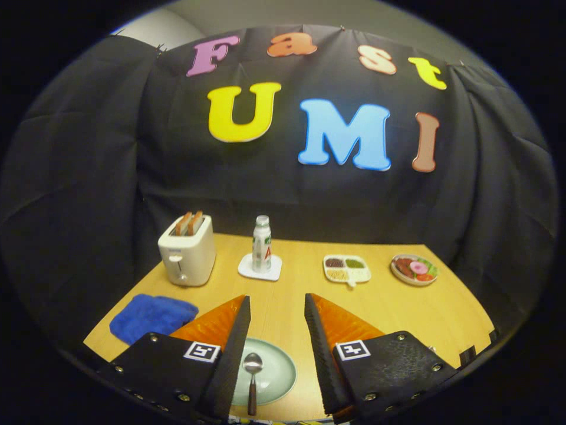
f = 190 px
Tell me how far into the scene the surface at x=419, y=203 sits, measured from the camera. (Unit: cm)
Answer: 64.5 cm
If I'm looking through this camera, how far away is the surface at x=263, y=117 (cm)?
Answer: 57.0 cm
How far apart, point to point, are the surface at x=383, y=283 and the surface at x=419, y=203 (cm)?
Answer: 41.8 cm
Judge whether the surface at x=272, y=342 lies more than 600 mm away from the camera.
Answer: no
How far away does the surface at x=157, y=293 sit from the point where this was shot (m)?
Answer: 0.372 m
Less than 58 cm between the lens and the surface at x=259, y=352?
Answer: yes
